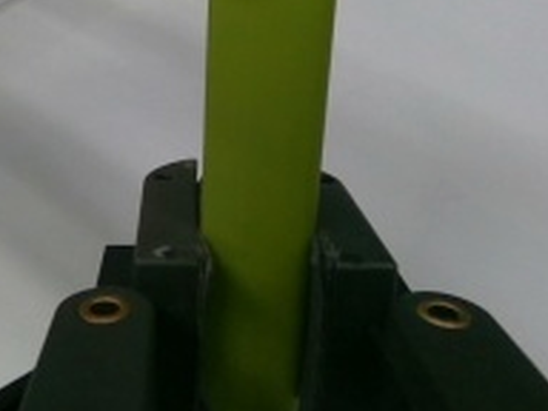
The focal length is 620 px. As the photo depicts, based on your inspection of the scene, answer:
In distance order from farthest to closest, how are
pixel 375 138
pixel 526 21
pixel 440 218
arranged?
pixel 526 21 → pixel 375 138 → pixel 440 218

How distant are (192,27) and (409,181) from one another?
0.393 ft

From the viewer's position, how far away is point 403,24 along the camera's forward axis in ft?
0.905

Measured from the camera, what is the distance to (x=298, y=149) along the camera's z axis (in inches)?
3.06

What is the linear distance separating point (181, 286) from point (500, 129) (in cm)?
18.9

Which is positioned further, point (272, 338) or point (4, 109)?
point (4, 109)

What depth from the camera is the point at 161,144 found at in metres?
0.226

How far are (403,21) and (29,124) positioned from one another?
165mm

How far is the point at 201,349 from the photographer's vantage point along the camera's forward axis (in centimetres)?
8.6

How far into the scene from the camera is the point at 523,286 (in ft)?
0.645

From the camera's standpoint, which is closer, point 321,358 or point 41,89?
point 321,358

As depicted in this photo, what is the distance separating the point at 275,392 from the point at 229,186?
30 millimetres

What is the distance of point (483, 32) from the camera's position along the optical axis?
10.72 inches

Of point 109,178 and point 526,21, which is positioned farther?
point 526,21

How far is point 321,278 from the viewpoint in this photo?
0.078 meters

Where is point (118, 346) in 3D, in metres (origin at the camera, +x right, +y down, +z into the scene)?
(-0.016, 0.014, 0.063)

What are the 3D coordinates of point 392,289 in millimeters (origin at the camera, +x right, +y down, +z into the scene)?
(14, 10, 77)

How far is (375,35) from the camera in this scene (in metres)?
0.270

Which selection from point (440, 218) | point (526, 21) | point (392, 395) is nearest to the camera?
point (392, 395)

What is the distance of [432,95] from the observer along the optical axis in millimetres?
247

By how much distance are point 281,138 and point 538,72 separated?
21.0 cm

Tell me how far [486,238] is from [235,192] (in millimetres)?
146

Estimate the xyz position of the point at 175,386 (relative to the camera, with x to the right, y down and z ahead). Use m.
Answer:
(-0.012, 0.022, 0.077)
